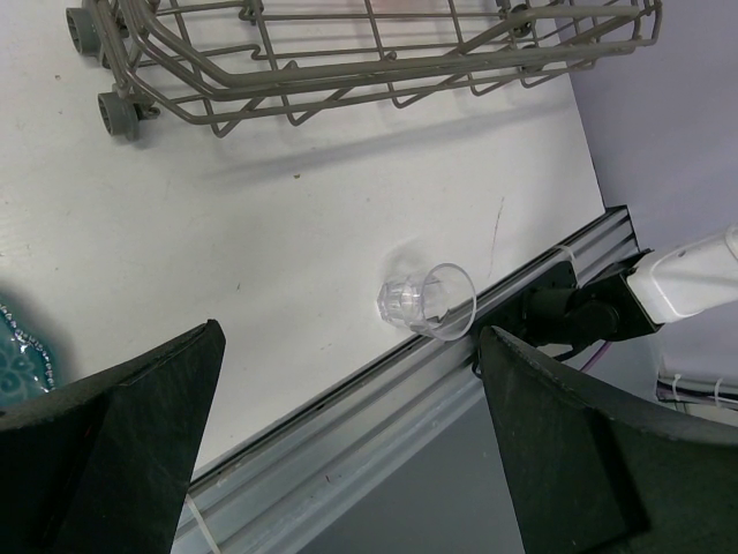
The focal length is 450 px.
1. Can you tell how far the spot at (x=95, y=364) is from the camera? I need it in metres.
0.292 m.
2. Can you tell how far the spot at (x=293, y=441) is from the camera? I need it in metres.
0.365 m.
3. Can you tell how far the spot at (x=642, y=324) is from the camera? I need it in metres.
0.404 m.
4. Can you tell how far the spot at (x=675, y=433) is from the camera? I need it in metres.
0.063 m.
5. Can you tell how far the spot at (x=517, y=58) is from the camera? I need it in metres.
0.328 m.
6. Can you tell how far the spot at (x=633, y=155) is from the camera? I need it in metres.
0.650 m.
